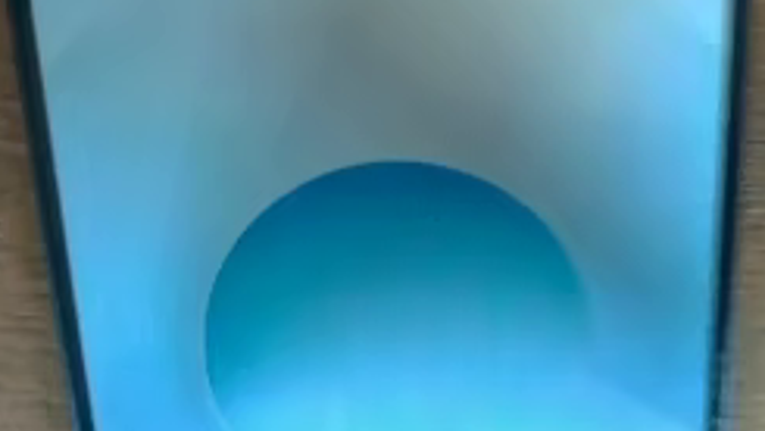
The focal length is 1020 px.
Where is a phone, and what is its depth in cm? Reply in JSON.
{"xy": [382, 95], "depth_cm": 10.8}
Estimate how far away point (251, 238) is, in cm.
11.2
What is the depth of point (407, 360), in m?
0.117
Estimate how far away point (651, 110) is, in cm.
11.0
